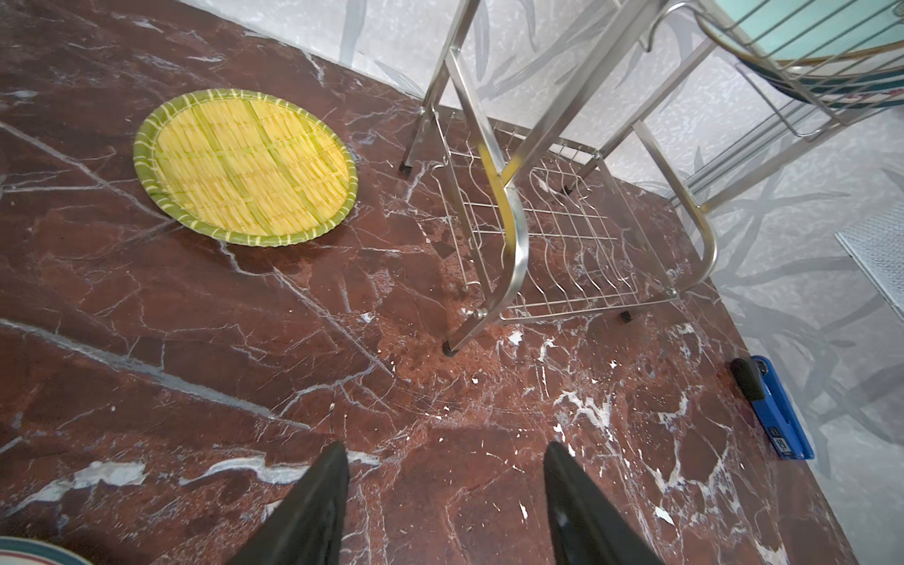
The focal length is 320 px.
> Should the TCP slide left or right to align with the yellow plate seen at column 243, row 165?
Left
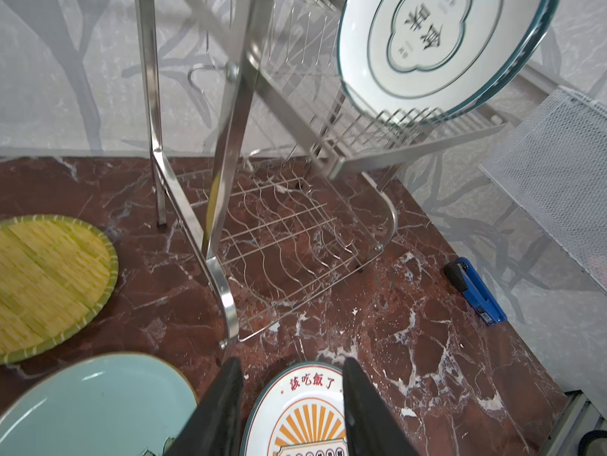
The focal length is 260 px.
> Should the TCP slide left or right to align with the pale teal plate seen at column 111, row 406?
Left
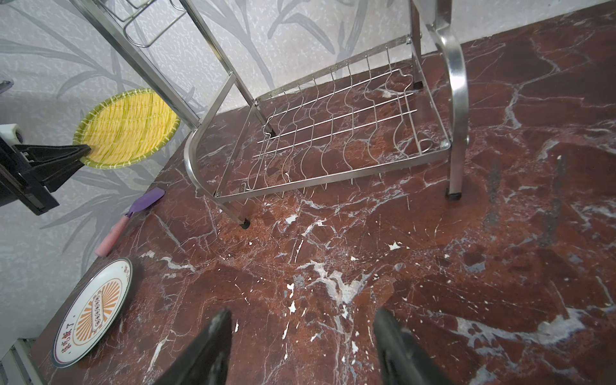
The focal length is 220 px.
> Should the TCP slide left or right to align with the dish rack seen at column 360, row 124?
Right
